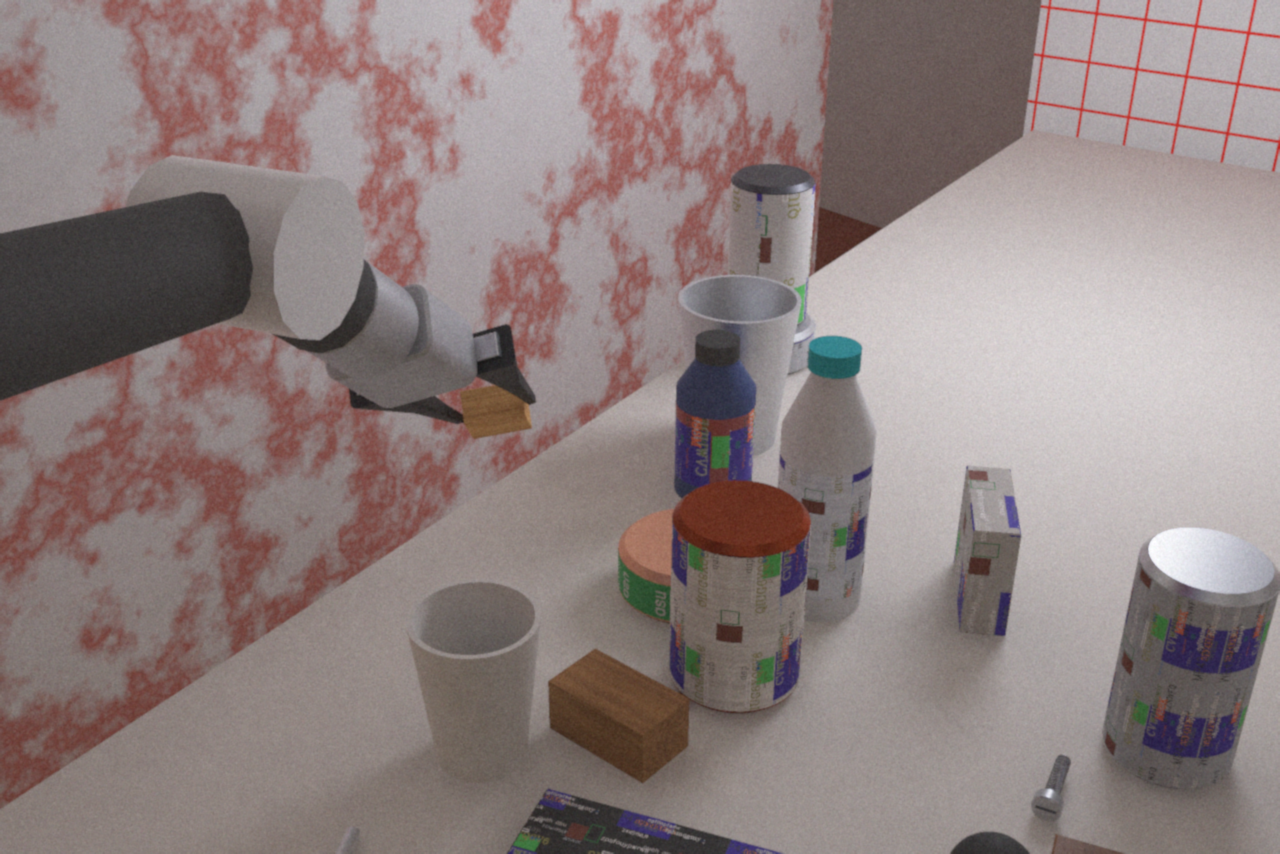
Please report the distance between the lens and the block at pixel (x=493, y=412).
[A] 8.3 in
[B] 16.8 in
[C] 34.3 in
C
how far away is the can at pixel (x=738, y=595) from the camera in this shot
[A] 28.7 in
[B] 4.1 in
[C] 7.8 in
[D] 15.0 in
A
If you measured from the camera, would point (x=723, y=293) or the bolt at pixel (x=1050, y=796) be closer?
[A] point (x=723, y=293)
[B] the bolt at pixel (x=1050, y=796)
B
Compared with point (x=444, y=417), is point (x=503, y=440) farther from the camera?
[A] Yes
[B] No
A
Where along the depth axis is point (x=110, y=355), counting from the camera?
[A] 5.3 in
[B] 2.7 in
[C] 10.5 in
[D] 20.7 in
D
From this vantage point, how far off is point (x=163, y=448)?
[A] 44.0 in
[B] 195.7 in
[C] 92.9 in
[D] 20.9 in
A
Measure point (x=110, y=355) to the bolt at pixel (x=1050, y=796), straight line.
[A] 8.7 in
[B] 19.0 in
B
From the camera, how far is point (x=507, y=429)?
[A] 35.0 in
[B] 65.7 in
A
